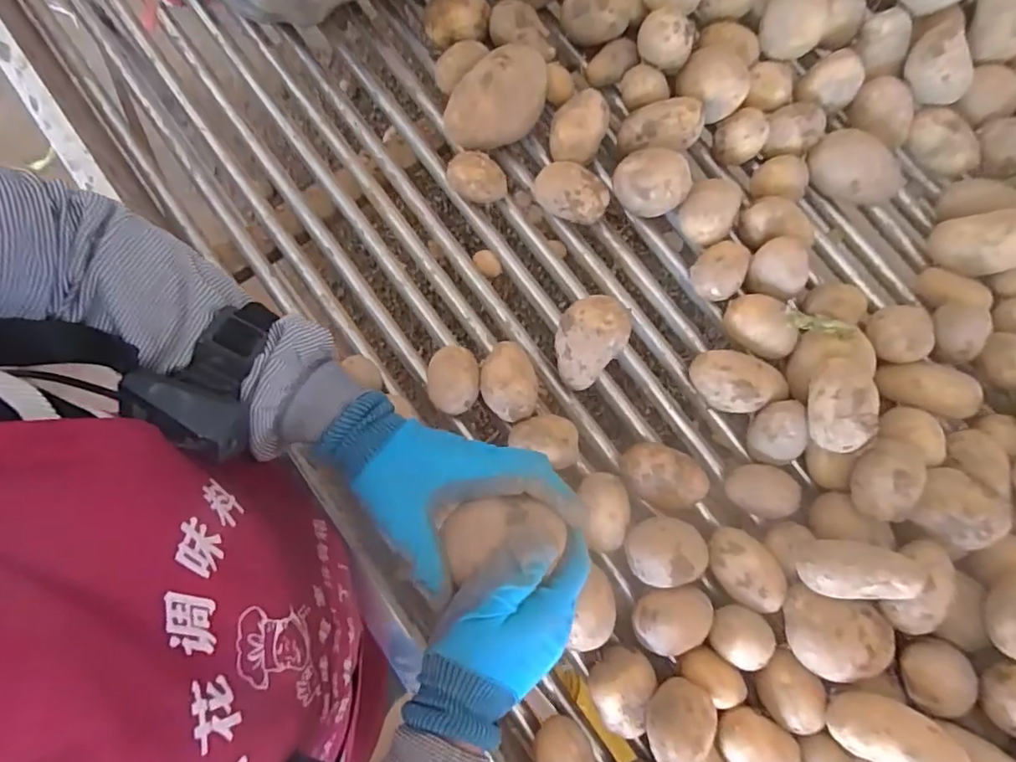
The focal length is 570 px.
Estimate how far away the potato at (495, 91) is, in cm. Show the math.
Endpoints: (495, 48), (494, 149)
Actual size ≈ 9.8 cm
Apparent size = sqrt((495 - 494)^2 + (149 - 48)^2) = 101 px
Distance from the camera = focal length * actual size / apparent size = 570 * 9.8 / 101 = 55.3 cm
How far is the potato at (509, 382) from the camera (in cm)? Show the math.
Endpoints: (509, 341), (509, 423)
Actual size ≈ 7.7 cm
Apparent size = 423 - 341 = 82 px
Distance from the camera = focal length * actual size / apparent size = 570 * 7.7 / 82 = 53.5 cm
